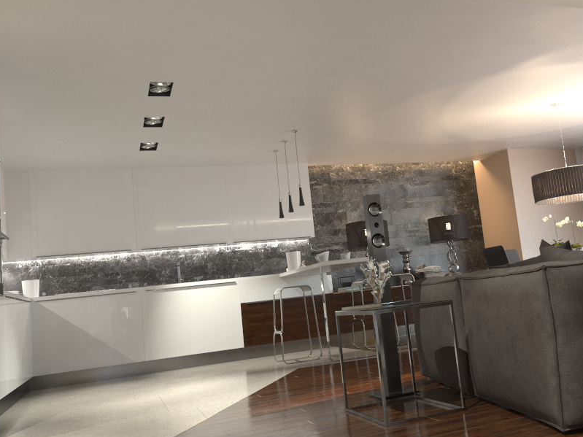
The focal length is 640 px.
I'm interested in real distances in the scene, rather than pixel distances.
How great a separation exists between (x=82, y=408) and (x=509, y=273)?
148 inches

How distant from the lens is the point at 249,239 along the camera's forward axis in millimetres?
8580

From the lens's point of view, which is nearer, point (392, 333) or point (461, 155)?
point (392, 333)

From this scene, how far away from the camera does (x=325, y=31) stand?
4.53m

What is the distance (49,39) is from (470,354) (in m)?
3.32

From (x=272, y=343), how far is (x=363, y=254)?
2037mm

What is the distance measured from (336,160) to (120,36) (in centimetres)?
483

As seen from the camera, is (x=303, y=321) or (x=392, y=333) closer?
(x=392, y=333)

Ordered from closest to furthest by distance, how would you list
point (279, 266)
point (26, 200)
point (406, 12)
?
1. point (406, 12)
2. point (26, 200)
3. point (279, 266)

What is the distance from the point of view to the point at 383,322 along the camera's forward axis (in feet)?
13.2

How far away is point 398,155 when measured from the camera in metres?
8.95

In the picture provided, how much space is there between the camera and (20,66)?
4835 millimetres

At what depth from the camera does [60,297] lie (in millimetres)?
7598

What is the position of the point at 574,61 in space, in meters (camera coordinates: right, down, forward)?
(2.55, -1.42, 5.50)

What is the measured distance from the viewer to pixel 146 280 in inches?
335

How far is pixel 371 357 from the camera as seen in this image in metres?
6.36

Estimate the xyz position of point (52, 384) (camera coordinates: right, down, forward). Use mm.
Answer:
(-2579, 1806, 7490)

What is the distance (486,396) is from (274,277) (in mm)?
5110

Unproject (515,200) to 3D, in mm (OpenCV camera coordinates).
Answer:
(3247, -251, 9007)

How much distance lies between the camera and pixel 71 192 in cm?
813

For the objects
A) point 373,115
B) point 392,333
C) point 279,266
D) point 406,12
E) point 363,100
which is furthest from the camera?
point 279,266

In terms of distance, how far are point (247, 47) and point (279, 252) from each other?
460cm

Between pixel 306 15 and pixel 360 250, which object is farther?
pixel 360 250
